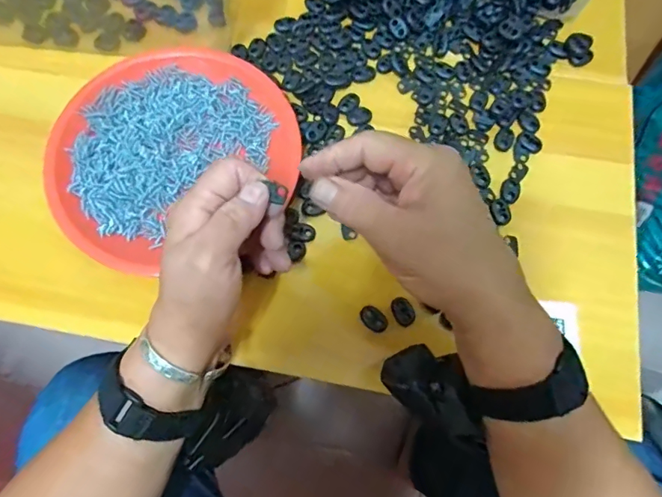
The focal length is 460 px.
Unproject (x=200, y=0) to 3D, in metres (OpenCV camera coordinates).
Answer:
(-0.124, -0.236, 0.427)

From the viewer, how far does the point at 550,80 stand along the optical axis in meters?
0.41

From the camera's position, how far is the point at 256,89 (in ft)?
1.25

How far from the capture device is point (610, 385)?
34.4 cm

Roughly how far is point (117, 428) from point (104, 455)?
0.02 metres

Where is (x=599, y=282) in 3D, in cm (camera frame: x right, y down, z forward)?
(20.9, 2.7, 36.6)

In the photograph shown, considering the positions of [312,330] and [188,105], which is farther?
[188,105]

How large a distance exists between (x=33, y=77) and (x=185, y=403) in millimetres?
361

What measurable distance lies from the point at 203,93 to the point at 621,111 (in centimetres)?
35.5

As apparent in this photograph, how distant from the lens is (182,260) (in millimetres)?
236

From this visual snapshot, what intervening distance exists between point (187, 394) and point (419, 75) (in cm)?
32.3

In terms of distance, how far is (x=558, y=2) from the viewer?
0.40m

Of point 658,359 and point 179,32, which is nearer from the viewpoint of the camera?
point 179,32

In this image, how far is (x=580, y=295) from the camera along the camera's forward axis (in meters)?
0.37

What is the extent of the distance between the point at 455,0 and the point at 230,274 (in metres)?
0.34

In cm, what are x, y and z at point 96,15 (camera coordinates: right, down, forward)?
(-21.9, -21.7, 41.5)

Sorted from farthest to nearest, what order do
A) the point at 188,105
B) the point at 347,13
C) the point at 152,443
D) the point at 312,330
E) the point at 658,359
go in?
the point at 658,359, the point at 347,13, the point at 188,105, the point at 312,330, the point at 152,443

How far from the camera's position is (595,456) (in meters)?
0.26

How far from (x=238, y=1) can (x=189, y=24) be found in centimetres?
5.1

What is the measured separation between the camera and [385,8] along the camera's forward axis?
16.31 inches

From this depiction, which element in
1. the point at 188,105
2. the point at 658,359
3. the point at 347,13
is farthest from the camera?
the point at 658,359

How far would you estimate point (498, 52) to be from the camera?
1.337 ft

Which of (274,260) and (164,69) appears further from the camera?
(164,69)
